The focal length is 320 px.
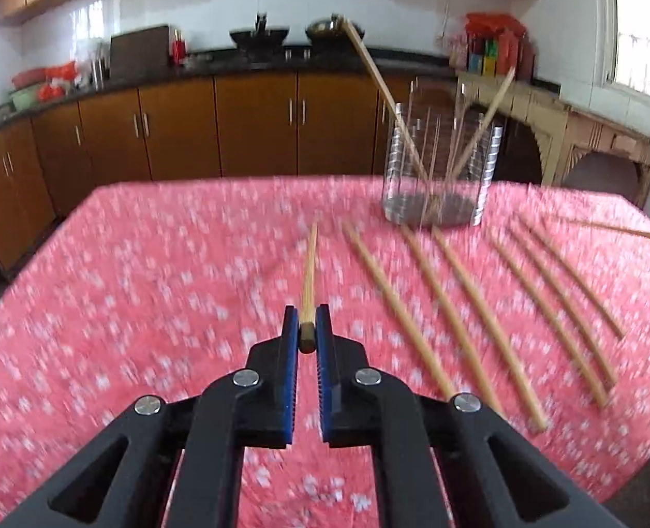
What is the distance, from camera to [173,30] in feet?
4.547

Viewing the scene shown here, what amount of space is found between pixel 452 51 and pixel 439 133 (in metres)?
1.902

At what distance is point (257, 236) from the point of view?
0.351 metres

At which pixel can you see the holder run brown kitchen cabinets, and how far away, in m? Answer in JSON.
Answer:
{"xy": [185, 132], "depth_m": 1.309}

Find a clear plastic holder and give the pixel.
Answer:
(439, 173)

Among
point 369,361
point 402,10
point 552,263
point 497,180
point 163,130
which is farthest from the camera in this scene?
point 402,10

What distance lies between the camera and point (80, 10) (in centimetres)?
110.6

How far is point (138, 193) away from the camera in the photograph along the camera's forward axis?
42.0cm

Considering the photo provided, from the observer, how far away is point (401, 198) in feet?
1.211

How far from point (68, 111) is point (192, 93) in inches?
28.70

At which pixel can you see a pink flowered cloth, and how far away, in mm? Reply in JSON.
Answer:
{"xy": [144, 292], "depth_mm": 266}

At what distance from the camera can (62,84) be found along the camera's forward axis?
125.9 cm

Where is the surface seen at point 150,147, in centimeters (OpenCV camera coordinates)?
(-85.5, -55.8, 132.0)

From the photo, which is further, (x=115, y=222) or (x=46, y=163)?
(x=46, y=163)

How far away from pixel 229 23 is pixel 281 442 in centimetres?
206.7

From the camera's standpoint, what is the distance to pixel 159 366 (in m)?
0.207

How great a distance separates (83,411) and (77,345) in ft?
0.222

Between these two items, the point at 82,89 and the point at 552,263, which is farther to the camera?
the point at 82,89

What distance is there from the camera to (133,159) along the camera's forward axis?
1.340 m

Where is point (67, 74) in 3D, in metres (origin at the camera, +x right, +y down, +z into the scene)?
(-1.659, -1.179, 1.264)
